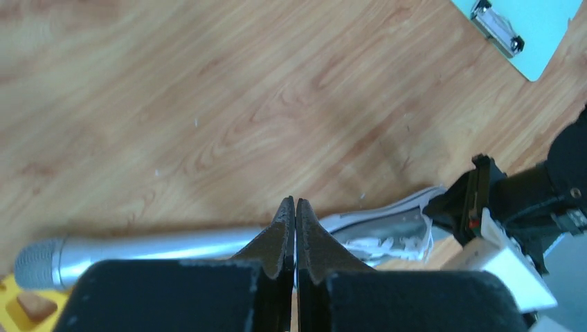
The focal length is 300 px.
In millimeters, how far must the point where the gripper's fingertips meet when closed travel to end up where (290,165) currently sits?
199

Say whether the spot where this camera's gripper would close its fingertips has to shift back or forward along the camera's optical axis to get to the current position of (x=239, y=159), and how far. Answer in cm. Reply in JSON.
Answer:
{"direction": "forward", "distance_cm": 17.8}

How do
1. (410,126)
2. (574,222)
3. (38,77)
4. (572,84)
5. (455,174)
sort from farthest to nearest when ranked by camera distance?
(572,84) → (455,174) → (410,126) → (38,77) → (574,222)

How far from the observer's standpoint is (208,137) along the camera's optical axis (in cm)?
31.2

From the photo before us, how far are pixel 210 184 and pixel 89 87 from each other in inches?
5.61

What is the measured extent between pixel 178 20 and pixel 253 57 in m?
0.076

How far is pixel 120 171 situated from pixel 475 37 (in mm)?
457

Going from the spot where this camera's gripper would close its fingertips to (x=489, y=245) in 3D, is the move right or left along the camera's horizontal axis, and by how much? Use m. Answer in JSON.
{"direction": "right", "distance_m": 0.139}

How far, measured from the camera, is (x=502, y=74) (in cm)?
41.9

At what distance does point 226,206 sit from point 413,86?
272 mm

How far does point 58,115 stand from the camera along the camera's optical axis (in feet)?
0.878

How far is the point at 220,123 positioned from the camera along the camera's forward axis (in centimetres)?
31.3

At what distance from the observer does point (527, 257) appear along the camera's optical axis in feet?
0.765

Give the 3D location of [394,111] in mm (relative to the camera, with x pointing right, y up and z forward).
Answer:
(121, 72, 376)

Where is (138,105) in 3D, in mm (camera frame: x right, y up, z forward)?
(-154, 61, 286)

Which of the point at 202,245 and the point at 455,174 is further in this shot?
the point at 455,174

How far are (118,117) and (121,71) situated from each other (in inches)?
1.67

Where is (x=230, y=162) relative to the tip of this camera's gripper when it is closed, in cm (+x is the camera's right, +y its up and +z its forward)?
(-7.3, 2.5, 17.5)

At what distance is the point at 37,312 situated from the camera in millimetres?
291

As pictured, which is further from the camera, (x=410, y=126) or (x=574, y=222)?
(x=410, y=126)

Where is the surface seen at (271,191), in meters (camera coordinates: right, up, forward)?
(-0.032, -0.026, 0.346)

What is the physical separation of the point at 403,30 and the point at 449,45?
7.3 cm

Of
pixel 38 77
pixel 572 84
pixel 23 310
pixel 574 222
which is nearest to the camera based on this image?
pixel 574 222

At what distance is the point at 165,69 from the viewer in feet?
0.942

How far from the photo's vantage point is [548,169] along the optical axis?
21.8cm

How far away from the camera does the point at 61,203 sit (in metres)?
0.282
